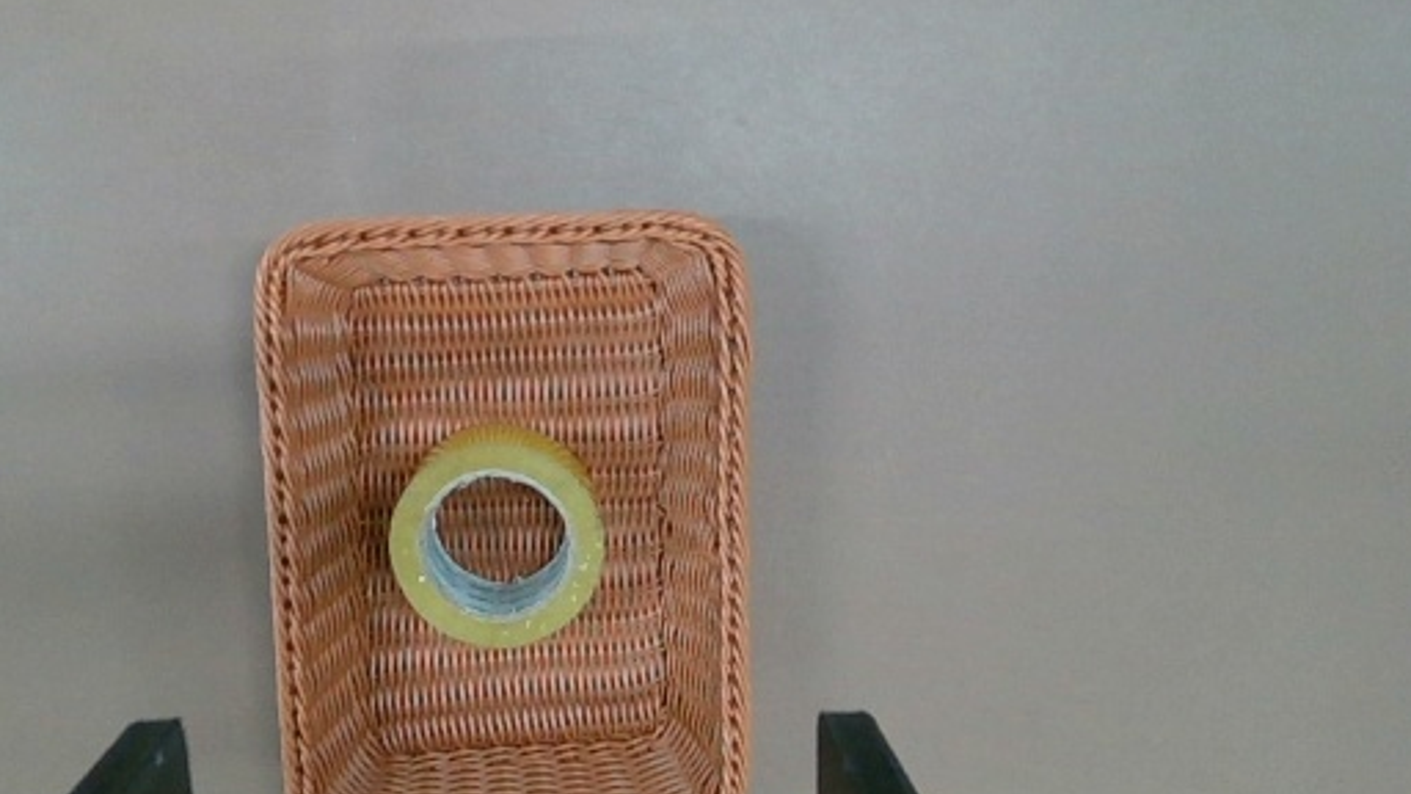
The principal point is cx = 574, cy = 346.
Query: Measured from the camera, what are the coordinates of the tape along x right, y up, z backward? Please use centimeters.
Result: -5.1, -14.0, -56.4
